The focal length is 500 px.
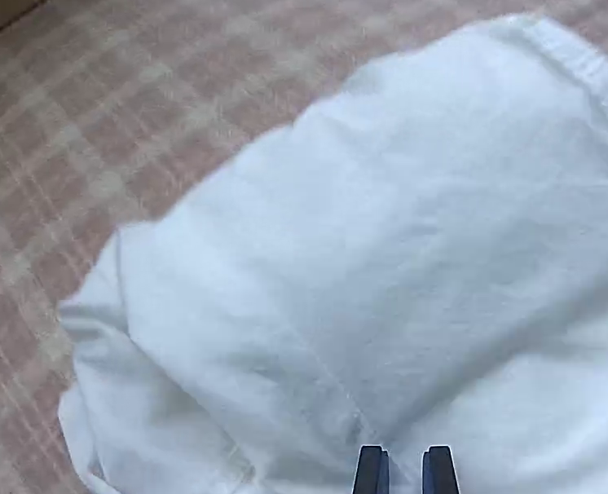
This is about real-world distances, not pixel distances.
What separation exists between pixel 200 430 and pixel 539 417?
0.302ft

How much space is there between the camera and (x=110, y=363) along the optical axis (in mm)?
139

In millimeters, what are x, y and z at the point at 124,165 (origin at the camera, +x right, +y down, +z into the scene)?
(-79, -37, 207)

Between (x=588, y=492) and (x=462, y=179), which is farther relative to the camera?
(x=462, y=179)

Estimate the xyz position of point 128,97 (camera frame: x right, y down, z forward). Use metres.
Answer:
(-0.087, -0.074, 0.226)

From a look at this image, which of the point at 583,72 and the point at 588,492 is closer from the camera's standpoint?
the point at 588,492

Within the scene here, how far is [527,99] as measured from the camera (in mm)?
154

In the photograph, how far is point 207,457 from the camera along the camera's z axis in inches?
4.90

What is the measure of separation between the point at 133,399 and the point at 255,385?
4.1 cm

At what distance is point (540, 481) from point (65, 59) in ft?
0.949

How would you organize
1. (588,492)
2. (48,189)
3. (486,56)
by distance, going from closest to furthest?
1. (588,492)
2. (486,56)
3. (48,189)

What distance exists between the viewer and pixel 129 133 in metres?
0.215

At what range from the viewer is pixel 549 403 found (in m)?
0.120

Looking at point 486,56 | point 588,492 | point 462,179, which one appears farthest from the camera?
point 486,56

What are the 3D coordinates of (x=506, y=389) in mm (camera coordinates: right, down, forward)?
(54, 38, 123)

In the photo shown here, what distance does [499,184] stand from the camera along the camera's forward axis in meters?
0.140

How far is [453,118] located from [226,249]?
81mm

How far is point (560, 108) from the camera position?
15.2 centimetres

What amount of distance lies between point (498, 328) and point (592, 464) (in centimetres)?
4.6

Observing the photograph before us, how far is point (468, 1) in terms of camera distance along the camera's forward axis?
26.6cm

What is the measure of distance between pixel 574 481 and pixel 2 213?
0.242 meters

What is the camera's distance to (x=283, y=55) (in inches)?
9.35

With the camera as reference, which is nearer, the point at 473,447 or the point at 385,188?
the point at 473,447
